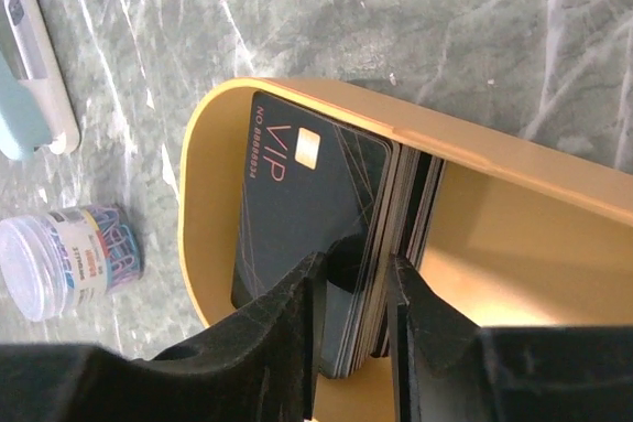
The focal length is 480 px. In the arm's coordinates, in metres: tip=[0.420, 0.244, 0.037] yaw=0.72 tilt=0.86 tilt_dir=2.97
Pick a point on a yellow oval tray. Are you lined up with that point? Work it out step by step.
Yellow oval tray: pixel (570, 245)
Spot straight below the gripper: (357, 267)
Offset right in the picture ≈ 0.056 m
Offset up in the picture ≈ 0.012 m
Picture right, in the arm's axes = (cos(yaw), sin(yaw)) = (cos(0.72), sin(0.72)) = (0.752, 0.659)
Picture up, in the arm's axes = (-sin(yaw), cos(yaw)) = (-0.659, 0.752)
Move = offset right × picture right + offset up × picture up = 0.056 × (0.752, 0.659) + 0.012 × (-0.659, 0.752) = (0.034, 0.046) m
Target = tip + move = (0.420, 0.244) + (0.034, 0.046) = (0.454, 0.290) m
Distance to move = √(0.034² + 0.046²) = 0.057 m
Lined up (within 0.02 m)? 0.057 ≥ 0.02, so no
